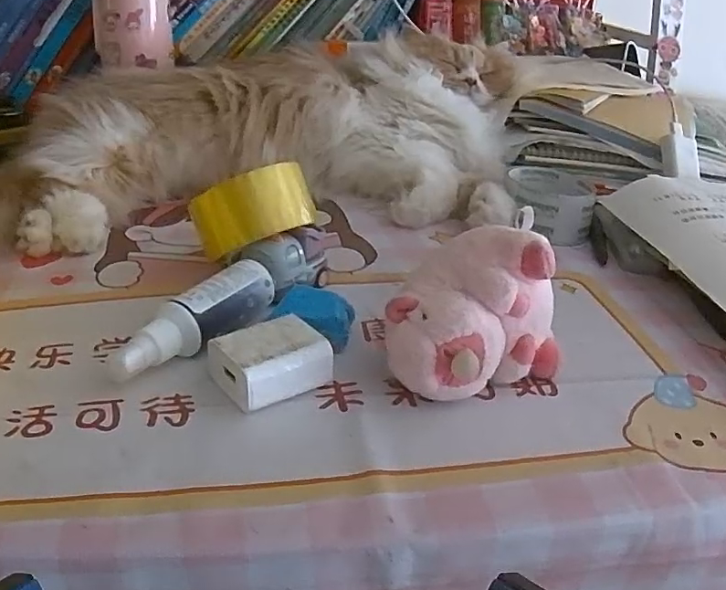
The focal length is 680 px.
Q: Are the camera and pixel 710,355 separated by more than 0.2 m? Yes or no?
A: yes
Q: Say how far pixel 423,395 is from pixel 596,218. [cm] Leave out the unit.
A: 29.4
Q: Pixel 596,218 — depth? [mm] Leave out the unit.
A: 560
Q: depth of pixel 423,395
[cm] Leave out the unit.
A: 35.3
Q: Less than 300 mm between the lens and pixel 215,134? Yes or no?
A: no
